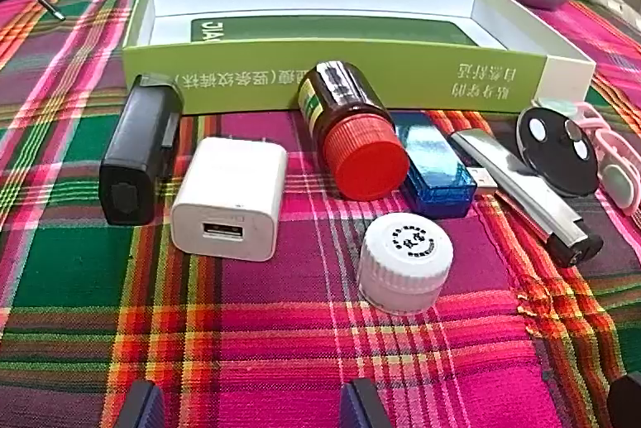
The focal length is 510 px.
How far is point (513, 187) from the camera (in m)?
0.175
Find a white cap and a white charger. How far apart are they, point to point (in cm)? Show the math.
White cap: at (404, 249), depth ≈ 13.9 cm
White charger: at (227, 196), depth ≈ 15.2 cm
Difference in the image plane ≈ 5.3 cm
Depth difference = 15.2 − 13.9 = 1.3 cm
Distance = √(difference in the image plane² + depth difference²) = √(5.3² + 1.3²) = 5.5 cm
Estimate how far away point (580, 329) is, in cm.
13.8
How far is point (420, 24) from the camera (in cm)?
30.8
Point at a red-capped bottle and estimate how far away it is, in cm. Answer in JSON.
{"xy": [351, 130], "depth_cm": 16.7}
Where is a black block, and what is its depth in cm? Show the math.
Position in the image: (138, 146)
Edges: (107, 146), (164, 162)
Apparent size = √((164 − 107)² + (162 − 146)²) = 59 px
True size ≈ 2.0 cm
Depth = focal length × true size ÷ apparent size = 510 × 2.0 ÷ 59 = 17.3 cm
